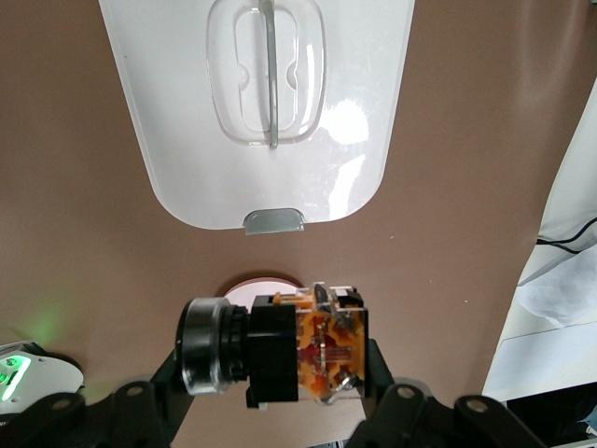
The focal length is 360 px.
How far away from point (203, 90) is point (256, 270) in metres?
0.392

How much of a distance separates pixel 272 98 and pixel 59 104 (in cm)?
29.3

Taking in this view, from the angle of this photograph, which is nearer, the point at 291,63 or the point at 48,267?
the point at 291,63

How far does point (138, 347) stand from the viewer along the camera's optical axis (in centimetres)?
72.7

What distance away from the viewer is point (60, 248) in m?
0.554

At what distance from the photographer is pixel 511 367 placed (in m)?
1.032

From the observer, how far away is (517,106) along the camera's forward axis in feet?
1.689

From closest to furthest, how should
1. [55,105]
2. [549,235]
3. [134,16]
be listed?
1. [134,16]
2. [55,105]
3. [549,235]

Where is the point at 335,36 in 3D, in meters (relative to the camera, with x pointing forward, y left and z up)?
(0.288, -0.027, 0.153)

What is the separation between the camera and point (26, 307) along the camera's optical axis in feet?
2.027

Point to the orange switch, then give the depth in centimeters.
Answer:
[326, 353], 12.6 centimeters

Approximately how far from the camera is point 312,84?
310 mm

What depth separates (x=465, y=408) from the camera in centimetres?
10.3

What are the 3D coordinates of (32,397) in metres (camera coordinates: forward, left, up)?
(0.737, 0.553, -0.347)

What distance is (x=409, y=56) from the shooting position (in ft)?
1.481

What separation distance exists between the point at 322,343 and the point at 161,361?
74.8cm

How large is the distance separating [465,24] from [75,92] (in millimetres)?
477

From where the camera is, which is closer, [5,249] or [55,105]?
[55,105]
